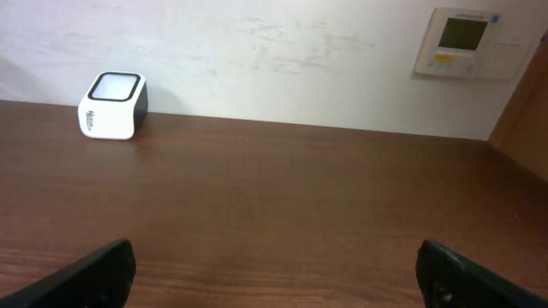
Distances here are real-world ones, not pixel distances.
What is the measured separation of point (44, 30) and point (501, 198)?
890mm

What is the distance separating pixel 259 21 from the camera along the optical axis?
21.53 inches

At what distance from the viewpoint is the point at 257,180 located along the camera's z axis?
0.43 m

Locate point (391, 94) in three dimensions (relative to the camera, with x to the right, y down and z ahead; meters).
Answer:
(0.276, -0.134, 0.636)

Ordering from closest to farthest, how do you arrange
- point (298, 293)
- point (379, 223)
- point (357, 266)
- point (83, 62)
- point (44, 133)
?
point (298, 293) < point (357, 266) < point (379, 223) < point (44, 133) < point (83, 62)

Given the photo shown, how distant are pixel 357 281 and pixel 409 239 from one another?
0.358ft

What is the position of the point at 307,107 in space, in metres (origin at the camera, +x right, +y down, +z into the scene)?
(0.083, -0.105, 0.639)

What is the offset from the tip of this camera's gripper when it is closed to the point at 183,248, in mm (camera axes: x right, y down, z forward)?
(-95, 69, 206)

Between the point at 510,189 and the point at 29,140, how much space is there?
33.06 inches

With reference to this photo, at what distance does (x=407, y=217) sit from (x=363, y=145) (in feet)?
0.73

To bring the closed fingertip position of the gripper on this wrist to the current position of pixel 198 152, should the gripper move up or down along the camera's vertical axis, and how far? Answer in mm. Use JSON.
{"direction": "up", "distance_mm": 35}

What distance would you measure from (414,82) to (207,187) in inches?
20.41

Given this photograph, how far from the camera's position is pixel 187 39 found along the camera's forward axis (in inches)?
21.88

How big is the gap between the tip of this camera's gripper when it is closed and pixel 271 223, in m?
0.26

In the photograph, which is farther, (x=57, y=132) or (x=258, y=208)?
(x=57, y=132)

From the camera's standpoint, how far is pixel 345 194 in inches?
16.55

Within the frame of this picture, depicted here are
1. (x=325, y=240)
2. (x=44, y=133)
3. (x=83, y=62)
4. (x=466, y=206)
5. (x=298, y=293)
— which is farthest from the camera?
(x=83, y=62)

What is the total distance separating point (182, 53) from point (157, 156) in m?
0.24

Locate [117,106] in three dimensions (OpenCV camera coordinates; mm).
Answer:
(-264, -80, 475)

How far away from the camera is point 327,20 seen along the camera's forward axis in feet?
1.81

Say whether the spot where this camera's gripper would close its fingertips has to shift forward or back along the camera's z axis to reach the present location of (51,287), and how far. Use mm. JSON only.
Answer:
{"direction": "back", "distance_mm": 32}

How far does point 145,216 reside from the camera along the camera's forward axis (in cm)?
33.8

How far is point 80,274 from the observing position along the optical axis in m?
0.07

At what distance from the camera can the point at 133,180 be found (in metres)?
0.40

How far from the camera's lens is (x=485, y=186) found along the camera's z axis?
1.609 feet

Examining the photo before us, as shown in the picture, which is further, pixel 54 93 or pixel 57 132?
pixel 54 93

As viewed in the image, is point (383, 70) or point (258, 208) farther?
point (383, 70)
